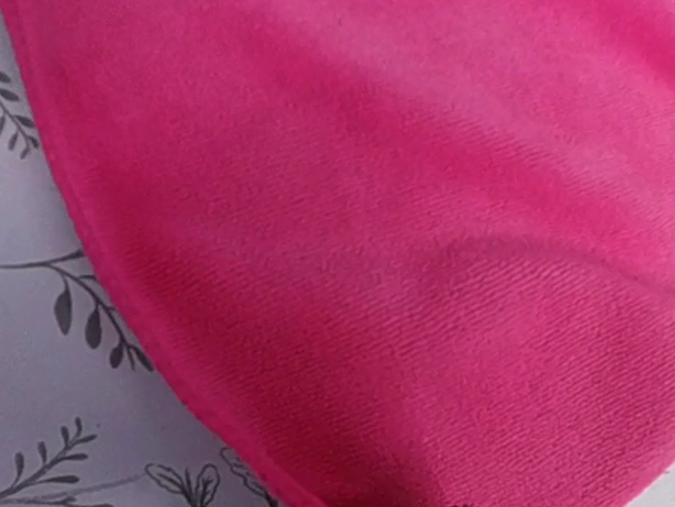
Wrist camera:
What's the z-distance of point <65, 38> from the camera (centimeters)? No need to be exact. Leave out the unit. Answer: 10
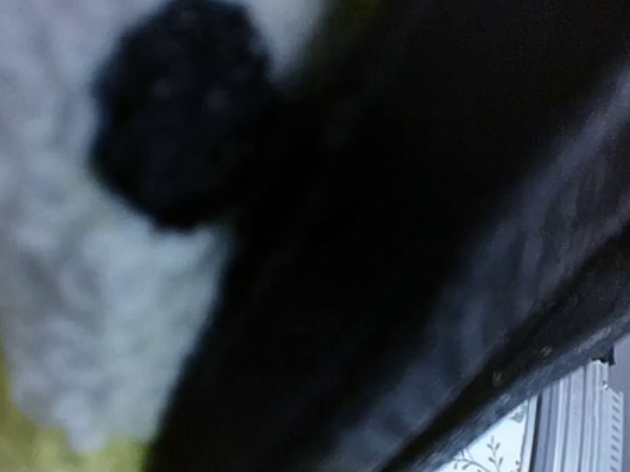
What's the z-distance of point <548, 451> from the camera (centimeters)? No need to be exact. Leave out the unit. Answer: 35
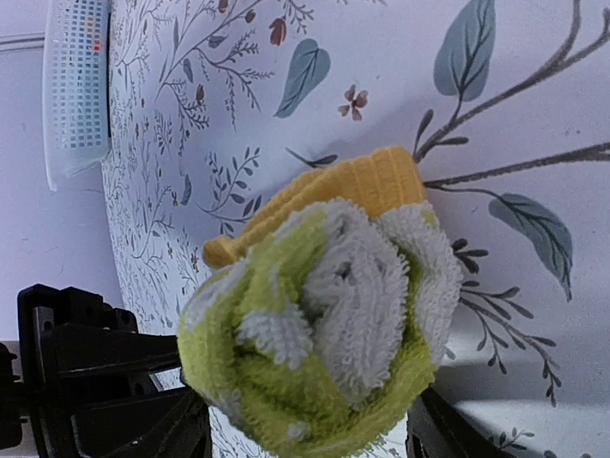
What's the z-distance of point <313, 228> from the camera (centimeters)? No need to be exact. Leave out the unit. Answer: 6
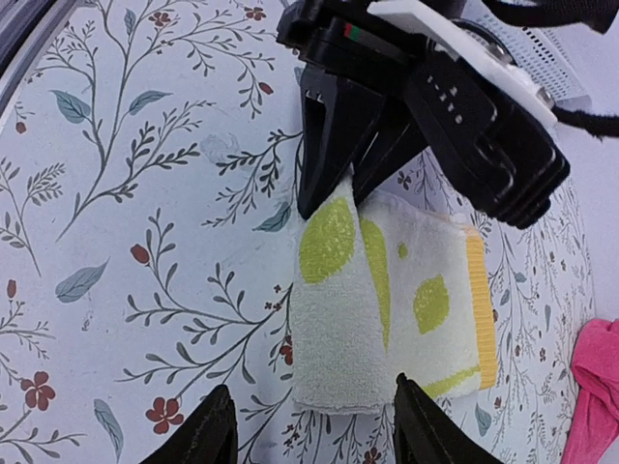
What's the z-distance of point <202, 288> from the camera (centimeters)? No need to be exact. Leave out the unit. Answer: 15
